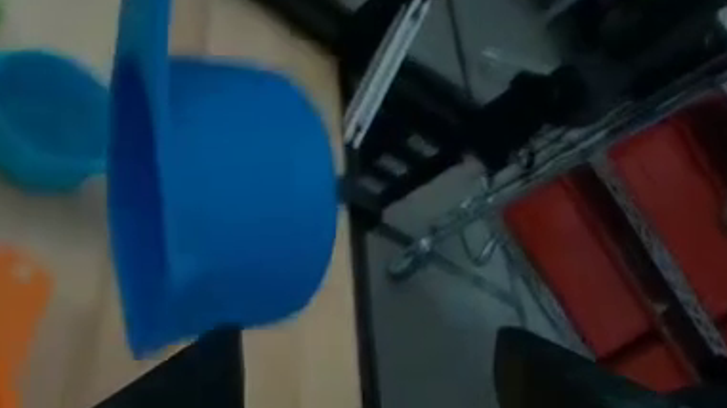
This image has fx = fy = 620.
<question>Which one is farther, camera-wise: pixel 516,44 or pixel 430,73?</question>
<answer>pixel 516,44</answer>
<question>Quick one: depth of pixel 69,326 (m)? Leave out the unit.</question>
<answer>0.3</answer>
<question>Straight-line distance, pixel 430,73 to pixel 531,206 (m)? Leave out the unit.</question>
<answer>1.4</answer>
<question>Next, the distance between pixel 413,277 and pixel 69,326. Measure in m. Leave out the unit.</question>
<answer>1.9</answer>
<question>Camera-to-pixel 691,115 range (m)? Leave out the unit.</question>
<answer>1.7</answer>
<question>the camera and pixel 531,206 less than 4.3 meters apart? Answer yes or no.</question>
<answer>yes</answer>
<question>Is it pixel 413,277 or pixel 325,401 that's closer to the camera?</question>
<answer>pixel 325,401</answer>
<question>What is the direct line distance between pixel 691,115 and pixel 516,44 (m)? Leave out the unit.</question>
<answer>2.6</answer>
